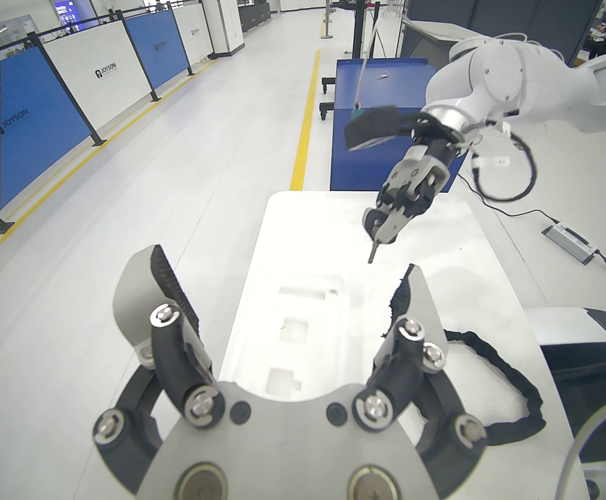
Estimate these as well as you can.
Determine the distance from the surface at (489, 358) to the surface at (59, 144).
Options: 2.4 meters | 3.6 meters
3.6 meters
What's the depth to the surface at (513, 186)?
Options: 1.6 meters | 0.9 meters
1.6 meters
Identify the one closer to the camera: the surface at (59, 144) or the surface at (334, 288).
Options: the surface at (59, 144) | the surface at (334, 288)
the surface at (334, 288)
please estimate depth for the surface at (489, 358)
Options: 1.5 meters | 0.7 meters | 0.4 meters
0.4 meters
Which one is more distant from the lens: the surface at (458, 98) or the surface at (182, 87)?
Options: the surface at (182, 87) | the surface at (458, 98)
the surface at (182, 87)
